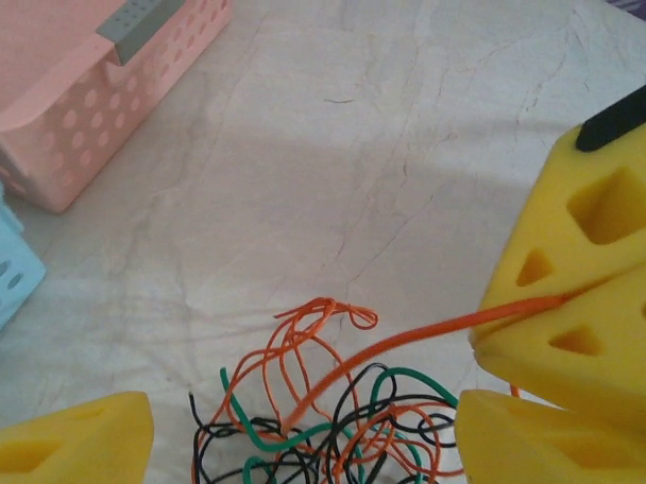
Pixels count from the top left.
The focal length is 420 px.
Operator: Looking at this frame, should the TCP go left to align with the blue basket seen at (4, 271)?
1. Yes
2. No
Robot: 1. Yes
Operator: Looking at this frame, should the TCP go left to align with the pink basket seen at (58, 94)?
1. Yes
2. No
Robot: 1. Yes
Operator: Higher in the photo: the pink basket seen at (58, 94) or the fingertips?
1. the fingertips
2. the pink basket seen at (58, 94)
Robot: 2. the pink basket seen at (58, 94)
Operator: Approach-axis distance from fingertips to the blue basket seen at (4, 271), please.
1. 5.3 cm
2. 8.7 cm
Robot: 2. 8.7 cm
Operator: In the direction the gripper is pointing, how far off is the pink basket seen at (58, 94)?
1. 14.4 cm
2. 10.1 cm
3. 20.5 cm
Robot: 2. 10.1 cm
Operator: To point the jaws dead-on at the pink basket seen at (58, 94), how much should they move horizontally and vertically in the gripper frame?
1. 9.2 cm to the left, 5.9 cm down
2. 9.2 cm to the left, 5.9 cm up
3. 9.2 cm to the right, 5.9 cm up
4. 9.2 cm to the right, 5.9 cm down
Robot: 2. 9.2 cm to the left, 5.9 cm up
